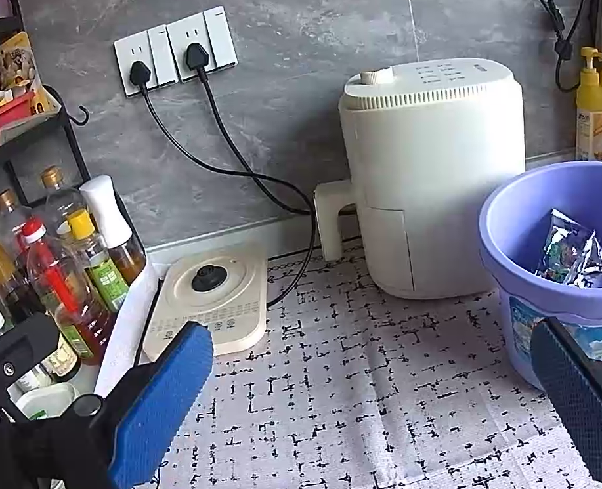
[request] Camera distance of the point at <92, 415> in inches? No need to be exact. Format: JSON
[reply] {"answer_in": 3}
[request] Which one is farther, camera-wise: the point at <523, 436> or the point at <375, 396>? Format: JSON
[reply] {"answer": "point at <375, 396>"}
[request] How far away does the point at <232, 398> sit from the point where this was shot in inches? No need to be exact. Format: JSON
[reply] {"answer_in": 17}
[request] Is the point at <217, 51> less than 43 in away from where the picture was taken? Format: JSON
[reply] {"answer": true}
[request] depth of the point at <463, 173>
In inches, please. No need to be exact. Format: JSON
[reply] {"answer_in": 15}
